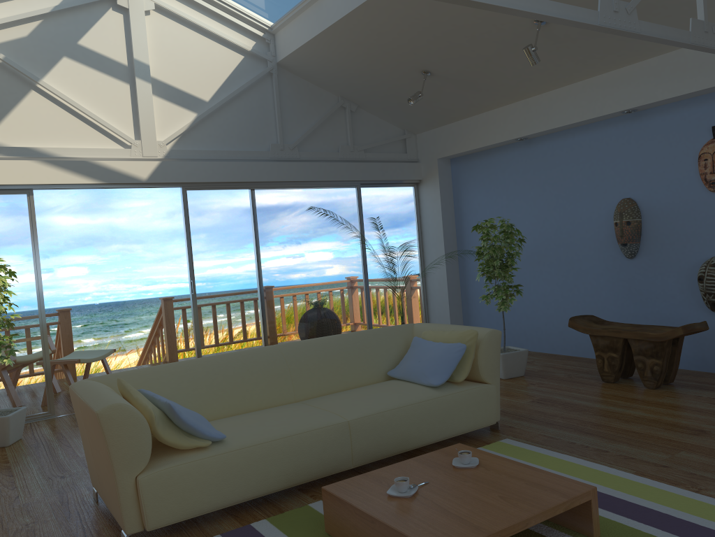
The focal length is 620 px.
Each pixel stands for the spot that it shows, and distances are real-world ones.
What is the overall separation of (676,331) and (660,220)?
1.23 metres

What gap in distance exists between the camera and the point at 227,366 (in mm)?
3673

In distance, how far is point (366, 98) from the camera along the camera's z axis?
6.86 metres

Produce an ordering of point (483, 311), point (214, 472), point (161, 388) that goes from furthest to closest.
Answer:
1. point (483, 311)
2. point (161, 388)
3. point (214, 472)

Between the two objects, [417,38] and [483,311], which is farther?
[483,311]

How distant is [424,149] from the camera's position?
7.42 m

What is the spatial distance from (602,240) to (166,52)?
448cm

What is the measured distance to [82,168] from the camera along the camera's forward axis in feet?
17.8

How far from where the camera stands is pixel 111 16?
5681 mm

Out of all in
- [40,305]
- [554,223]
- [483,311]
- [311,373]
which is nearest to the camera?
[311,373]

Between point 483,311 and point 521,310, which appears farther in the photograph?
point 483,311

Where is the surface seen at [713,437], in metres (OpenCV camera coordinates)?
(2.01, 0.95, 3.49)

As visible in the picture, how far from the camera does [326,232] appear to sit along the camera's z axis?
683 centimetres

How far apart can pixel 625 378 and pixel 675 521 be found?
2.66 metres

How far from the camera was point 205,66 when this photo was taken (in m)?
6.15

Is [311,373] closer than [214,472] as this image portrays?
No

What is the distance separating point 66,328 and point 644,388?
20.0ft

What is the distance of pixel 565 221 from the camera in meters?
6.03

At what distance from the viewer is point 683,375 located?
4.95m

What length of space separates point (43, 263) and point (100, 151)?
669 cm

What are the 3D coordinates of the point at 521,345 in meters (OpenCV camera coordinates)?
(1.76, 0.83, 6.66)

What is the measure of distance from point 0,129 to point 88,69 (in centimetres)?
93

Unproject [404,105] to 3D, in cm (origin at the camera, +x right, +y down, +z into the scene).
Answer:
(52, -179, 680)
